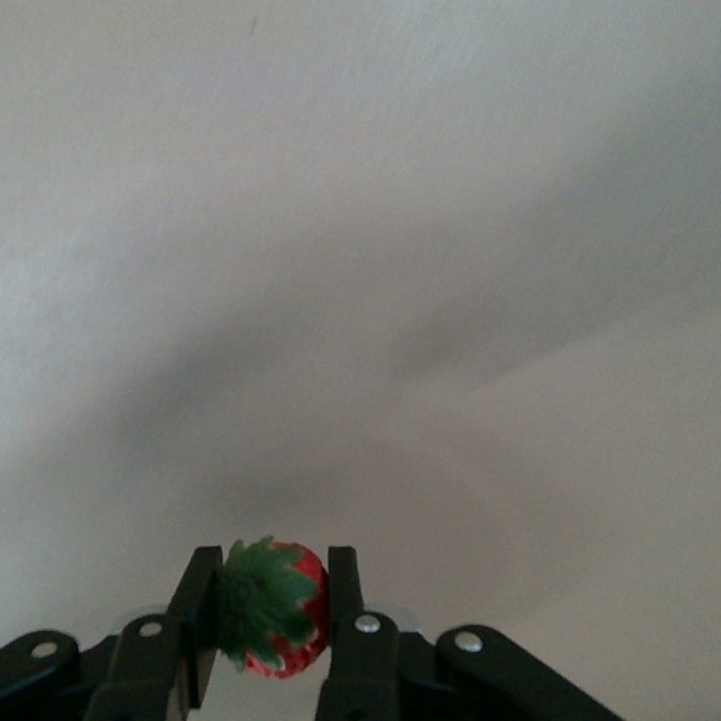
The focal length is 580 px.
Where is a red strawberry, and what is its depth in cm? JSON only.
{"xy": [277, 607], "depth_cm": 13.3}
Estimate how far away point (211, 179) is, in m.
0.225
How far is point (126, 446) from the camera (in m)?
0.275
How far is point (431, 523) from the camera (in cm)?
28.0
